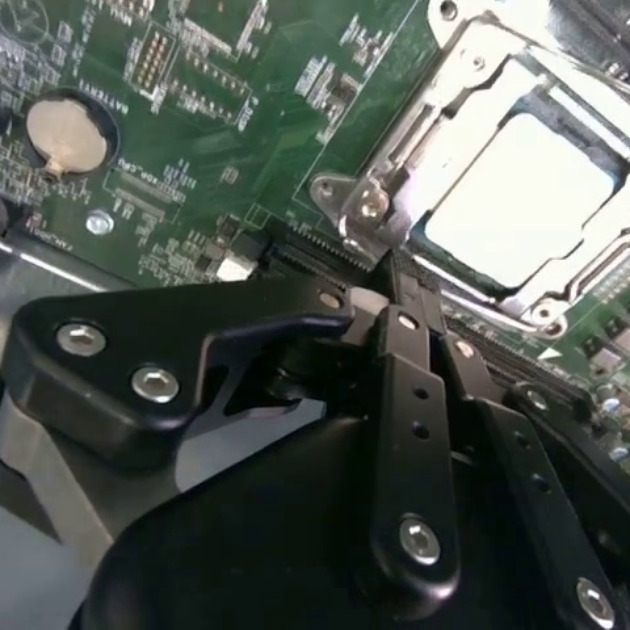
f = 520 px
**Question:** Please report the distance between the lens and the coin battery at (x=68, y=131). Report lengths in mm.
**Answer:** 136 mm.

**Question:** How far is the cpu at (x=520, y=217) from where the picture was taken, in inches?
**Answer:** 6.0 in.

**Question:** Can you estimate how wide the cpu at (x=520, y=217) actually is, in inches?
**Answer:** 1.8 in.

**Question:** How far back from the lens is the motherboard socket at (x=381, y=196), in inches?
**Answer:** 5.9 in.

